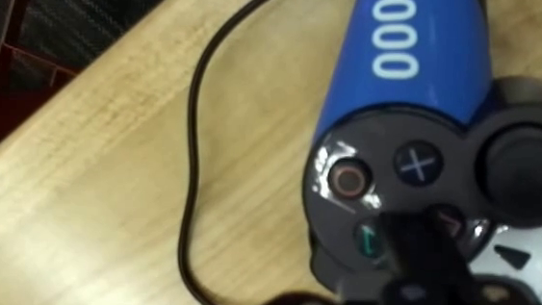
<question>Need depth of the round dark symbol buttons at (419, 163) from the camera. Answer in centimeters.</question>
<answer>16.0 centimetres</answer>
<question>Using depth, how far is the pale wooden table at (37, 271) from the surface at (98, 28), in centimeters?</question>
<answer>102.9 centimetres</answer>
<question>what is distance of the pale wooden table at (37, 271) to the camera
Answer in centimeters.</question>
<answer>24.7 centimetres</answer>
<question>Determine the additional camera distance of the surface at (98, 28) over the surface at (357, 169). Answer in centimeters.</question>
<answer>105.8 centimetres</answer>
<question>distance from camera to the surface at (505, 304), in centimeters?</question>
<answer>12.1 centimetres</answer>
